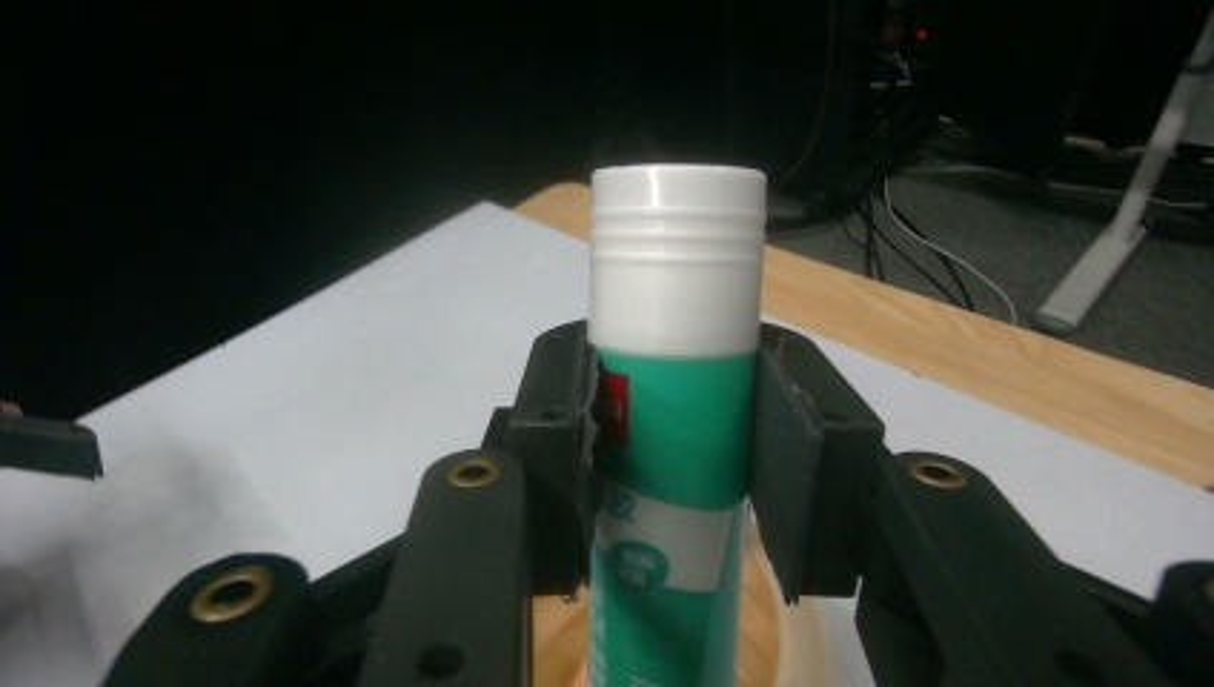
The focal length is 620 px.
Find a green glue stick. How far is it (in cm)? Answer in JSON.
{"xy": [677, 236], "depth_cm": 7.1}
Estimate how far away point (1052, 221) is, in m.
1.510
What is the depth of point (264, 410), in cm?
39.5
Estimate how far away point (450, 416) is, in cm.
36.9
